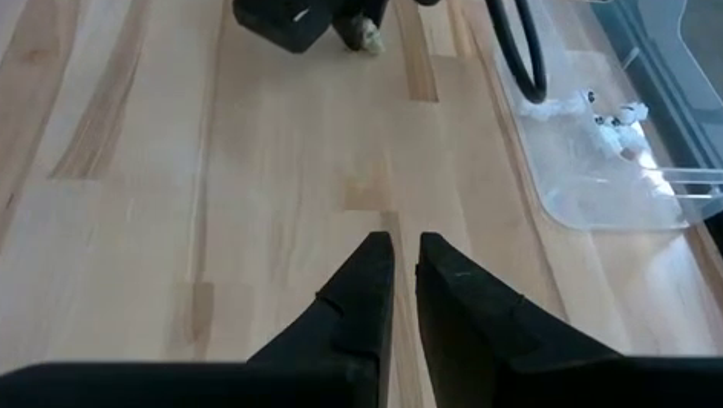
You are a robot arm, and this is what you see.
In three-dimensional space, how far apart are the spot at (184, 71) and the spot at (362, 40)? Around 13.4 centimeters.
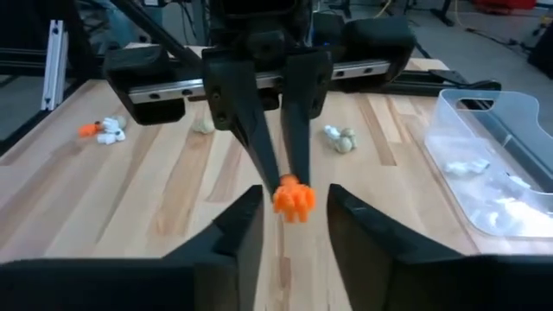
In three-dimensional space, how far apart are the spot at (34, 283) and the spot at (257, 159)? Around 11.7 centimeters.
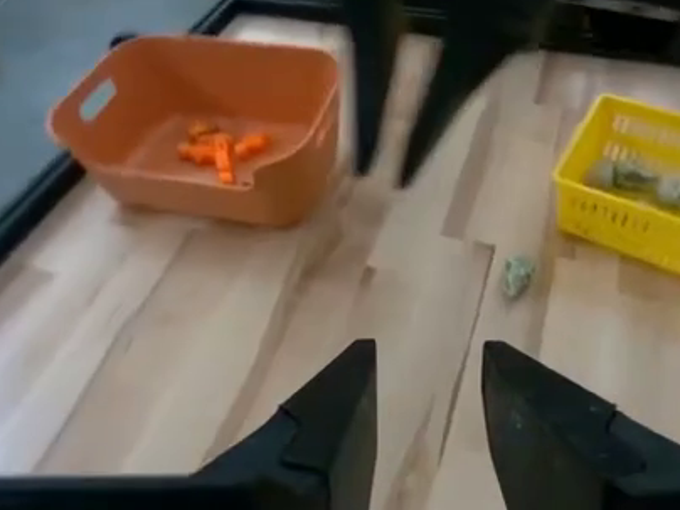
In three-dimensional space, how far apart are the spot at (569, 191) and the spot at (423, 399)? Around 17.0 centimeters.
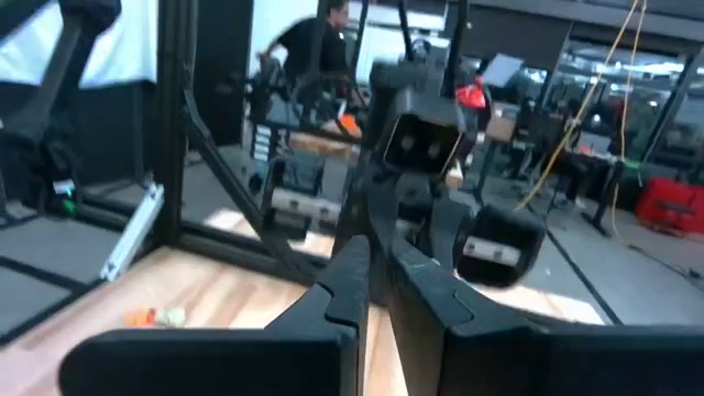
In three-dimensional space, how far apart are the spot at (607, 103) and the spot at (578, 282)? Around 245.7 centimeters.
